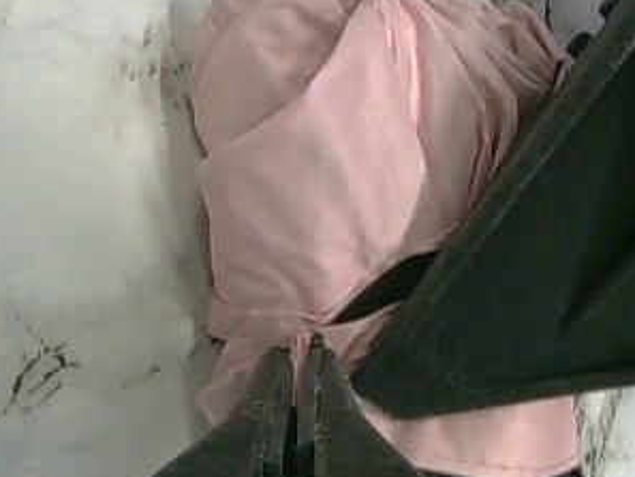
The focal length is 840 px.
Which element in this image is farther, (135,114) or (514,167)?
(135,114)

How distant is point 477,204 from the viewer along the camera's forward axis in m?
0.134

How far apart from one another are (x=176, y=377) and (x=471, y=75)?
0.270ft

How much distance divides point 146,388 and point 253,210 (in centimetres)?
4.8

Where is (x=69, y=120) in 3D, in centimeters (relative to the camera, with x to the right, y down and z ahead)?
(-4.4, -2.1, 15.2)

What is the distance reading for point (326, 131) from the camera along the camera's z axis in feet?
0.442

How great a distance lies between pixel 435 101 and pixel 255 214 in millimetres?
35

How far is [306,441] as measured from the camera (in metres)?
0.100

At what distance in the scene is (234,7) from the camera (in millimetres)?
153

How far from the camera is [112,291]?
0.160 m

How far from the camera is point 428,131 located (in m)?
0.140

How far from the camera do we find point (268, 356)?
0.456 feet

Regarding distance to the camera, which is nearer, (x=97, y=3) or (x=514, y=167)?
(x=514, y=167)

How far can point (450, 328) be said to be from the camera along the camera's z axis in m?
0.137

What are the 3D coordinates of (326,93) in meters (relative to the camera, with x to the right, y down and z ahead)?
(0.001, -0.023, 0.134)

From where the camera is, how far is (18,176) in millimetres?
149

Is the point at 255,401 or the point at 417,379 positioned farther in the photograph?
the point at 417,379

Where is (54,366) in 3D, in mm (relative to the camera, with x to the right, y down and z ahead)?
(-49, 24, 157)

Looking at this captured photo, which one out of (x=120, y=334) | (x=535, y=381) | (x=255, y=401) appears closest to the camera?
(x=255, y=401)

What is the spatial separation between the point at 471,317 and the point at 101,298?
70mm

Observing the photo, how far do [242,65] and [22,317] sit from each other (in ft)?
0.198

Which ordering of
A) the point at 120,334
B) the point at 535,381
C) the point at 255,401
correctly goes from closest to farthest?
the point at 255,401 < the point at 535,381 < the point at 120,334
